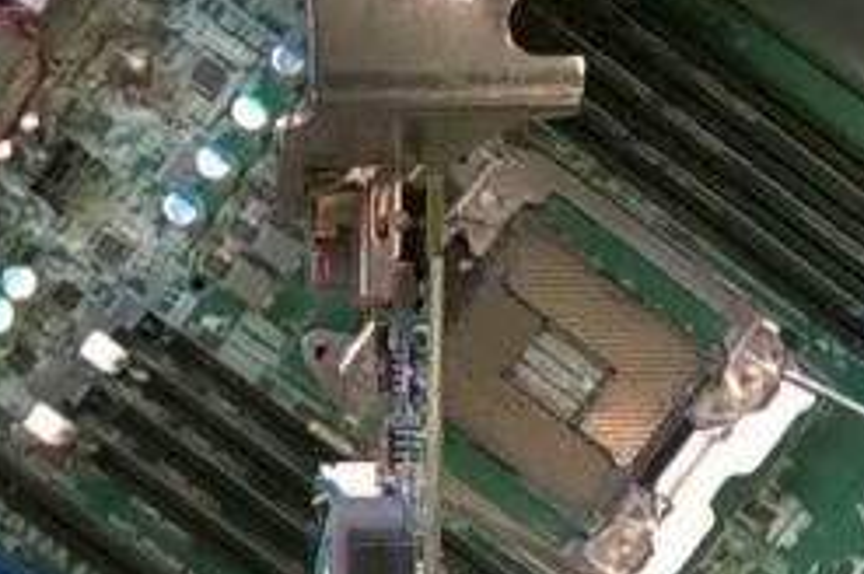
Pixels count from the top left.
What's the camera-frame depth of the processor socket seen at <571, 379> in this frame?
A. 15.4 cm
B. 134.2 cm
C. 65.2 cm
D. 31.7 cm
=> D.
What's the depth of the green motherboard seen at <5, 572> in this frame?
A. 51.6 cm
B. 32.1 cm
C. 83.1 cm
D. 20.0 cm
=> B.
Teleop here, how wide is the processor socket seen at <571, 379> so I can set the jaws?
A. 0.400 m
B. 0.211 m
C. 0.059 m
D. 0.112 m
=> C.
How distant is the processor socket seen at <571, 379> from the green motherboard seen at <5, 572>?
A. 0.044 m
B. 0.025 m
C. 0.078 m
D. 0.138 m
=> D.
